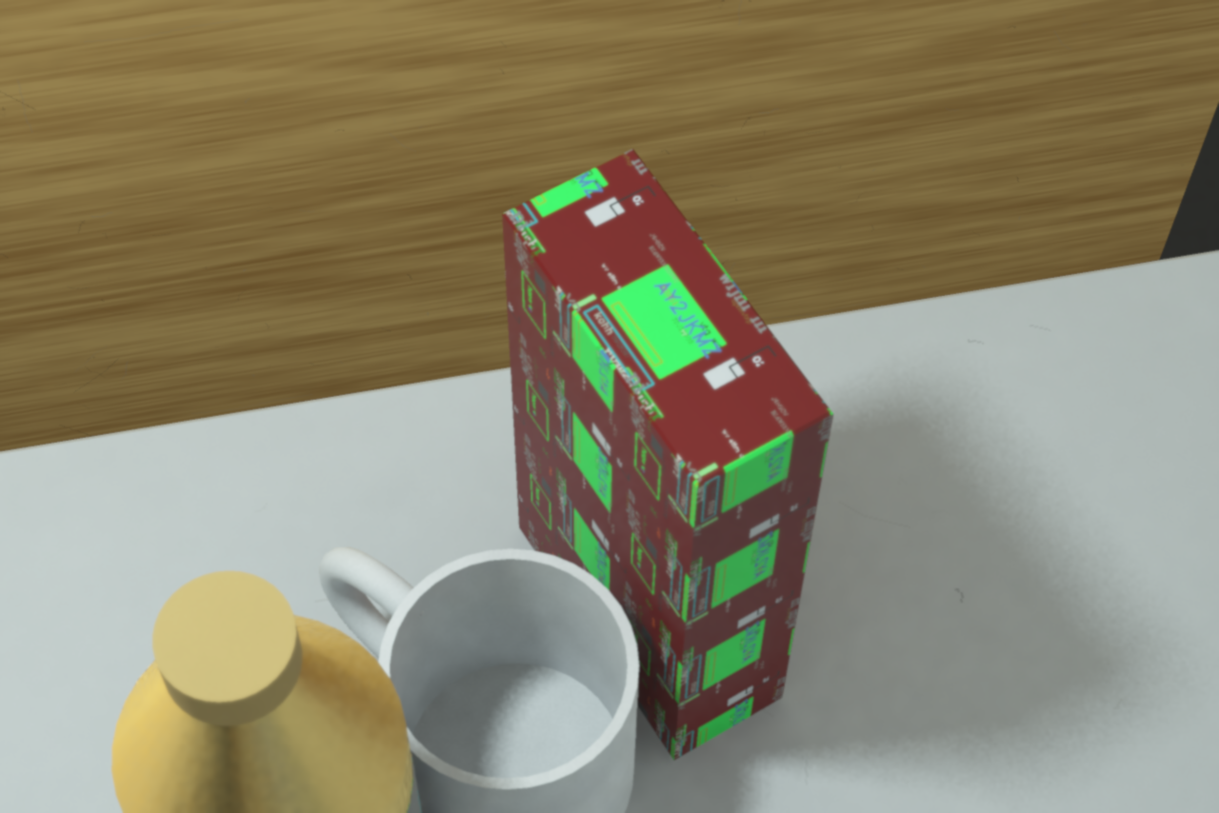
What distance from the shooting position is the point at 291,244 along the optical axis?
996mm

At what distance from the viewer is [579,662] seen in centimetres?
70.7

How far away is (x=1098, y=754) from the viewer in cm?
71.4

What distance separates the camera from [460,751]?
70.9cm

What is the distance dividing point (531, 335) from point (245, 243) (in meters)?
0.386

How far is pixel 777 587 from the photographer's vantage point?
64.4 centimetres

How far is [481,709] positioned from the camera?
0.715 m

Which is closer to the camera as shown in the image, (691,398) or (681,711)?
(691,398)

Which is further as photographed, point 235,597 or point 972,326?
point 972,326

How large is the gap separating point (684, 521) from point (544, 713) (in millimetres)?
150

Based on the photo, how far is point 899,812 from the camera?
70.5 cm

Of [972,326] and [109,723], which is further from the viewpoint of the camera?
[972,326]

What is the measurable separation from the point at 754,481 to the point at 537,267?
7.5 centimetres

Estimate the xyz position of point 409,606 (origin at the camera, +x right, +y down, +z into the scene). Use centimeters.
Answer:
(-5.4, 5.4, 65.4)

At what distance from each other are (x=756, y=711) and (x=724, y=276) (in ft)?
0.585

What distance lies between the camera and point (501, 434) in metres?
0.766

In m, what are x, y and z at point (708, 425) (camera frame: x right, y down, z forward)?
(0.023, 0.004, 0.569)
